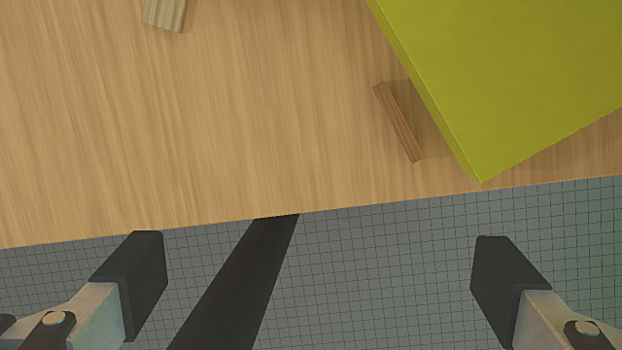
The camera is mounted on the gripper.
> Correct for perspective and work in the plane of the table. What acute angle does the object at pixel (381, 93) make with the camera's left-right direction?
61 deg
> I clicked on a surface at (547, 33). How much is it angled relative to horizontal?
0 deg
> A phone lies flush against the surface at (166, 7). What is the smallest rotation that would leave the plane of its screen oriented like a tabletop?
0 deg
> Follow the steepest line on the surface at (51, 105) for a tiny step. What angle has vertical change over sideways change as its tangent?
0 deg
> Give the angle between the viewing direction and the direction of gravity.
13 deg
